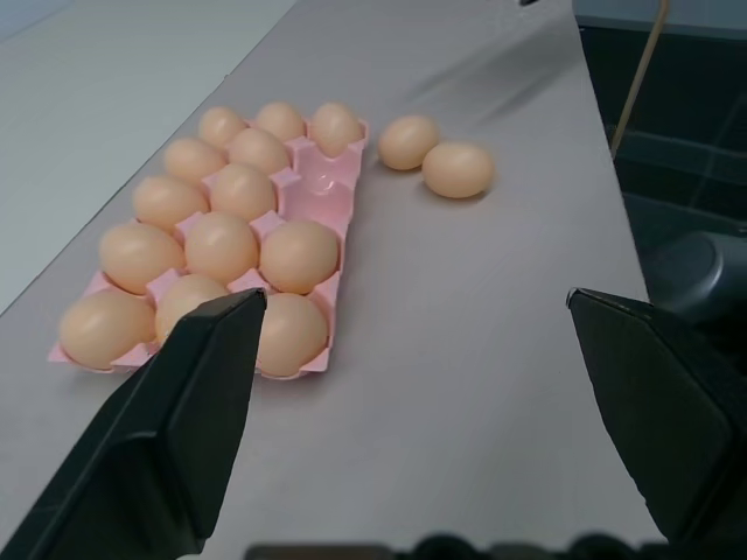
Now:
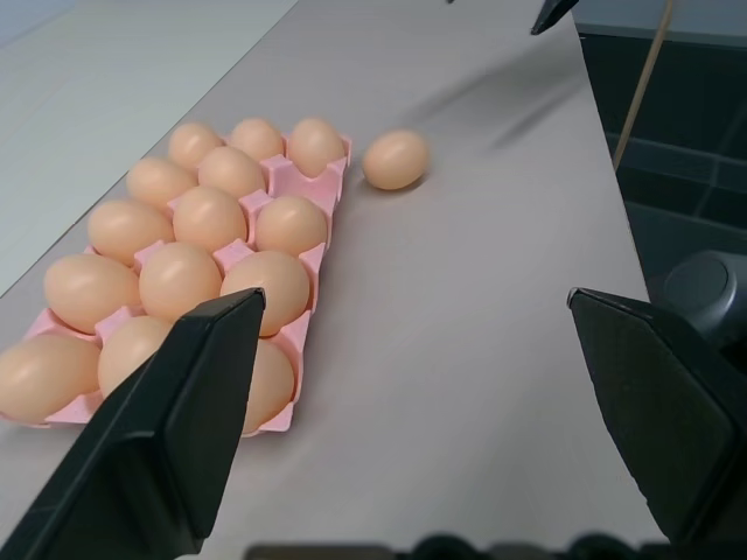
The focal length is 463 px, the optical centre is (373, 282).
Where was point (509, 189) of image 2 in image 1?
[514, 170]
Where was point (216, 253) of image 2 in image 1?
[252, 223]
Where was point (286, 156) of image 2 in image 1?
[308, 138]
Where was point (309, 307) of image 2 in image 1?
[338, 269]
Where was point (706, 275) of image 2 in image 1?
[696, 254]
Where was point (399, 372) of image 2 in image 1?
[418, 328]
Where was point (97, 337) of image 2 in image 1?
[148, 296]
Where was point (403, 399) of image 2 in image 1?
[422, 351]
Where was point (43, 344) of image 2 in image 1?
[102, 301]
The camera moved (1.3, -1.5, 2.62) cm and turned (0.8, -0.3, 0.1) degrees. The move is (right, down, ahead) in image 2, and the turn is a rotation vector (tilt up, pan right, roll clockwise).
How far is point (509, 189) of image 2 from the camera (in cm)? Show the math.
In image 1: (514, 170)
Lens distortion: small
Corrected for the turn = (514, 170) rotated by (-0.8, 0.3, -0.1) degrees = (516, 176)
Parallax in y = 176 - 189 = -13 px
Pixels from centre = 176 - 282 = -106 px
Depth = (focal length * move down - pixels from centre * move ahead) / parallax = (463 * (-1.5) - (-106) * 2.62) / (-13) = (-694.5 - (-277.72)) / (-13) = -416.78 / (-13) = 32.1 cm
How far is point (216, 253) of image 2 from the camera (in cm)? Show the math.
In image 1: (252, 223)
Lens distortion: small
Corrected for the turn = (252, 223) rotated by (-0.8, 0.3, -0.1) degrees = (255, 230)
Parallax in x = 255 - 216 = 39 px
Pixels from centre = 255 - 373 = -118 px
Depth = (focal length * move right - pixels from centre * move ahead) / parallax = (463 * 1.3 - (-118) * 2.62) / 39 = (601.9 - (-309.16)) / 39 = 911.06 / 39 = 23.4 cm
